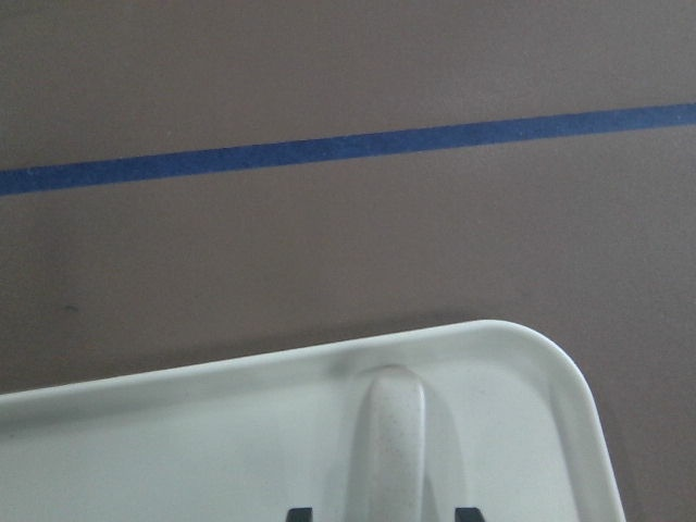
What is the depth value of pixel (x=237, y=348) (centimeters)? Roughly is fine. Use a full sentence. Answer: Pixel (x=237, y=348) sits 17 centimeters from the camera.
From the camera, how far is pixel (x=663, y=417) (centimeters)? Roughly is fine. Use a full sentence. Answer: From the viewpoint of this photo, pixel (x=663, y=417) is 18 centimeters away.
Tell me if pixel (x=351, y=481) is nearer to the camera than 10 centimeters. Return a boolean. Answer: False
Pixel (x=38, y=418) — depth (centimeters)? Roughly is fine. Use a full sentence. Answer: The camera is separated from pixel (x=38, y=418) by 16 centimeters.
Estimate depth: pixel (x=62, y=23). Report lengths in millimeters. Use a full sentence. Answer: Pixel (x=62, y=23) has a depth from the camera of 200 millimeters.
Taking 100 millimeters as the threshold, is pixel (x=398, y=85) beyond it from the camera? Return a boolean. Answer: True
